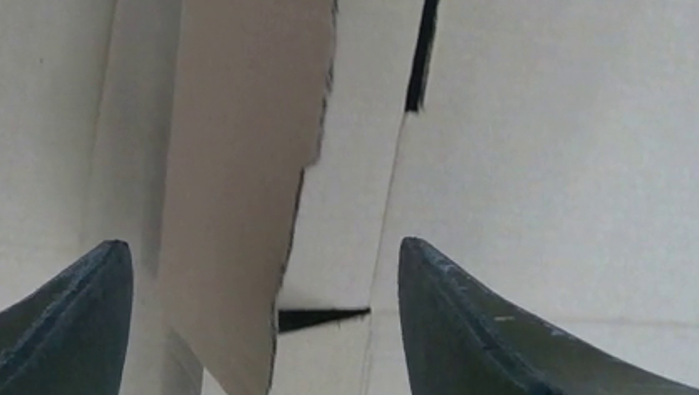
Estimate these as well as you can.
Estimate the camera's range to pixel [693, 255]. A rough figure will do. about 0.25 m
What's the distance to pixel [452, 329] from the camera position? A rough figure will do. about 0.10 m
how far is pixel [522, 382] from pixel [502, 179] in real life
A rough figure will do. about 0.15 m
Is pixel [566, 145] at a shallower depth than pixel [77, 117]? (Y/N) N
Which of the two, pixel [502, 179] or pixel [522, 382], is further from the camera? pixel [502, 179]
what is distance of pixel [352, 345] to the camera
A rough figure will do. about 0.22 m
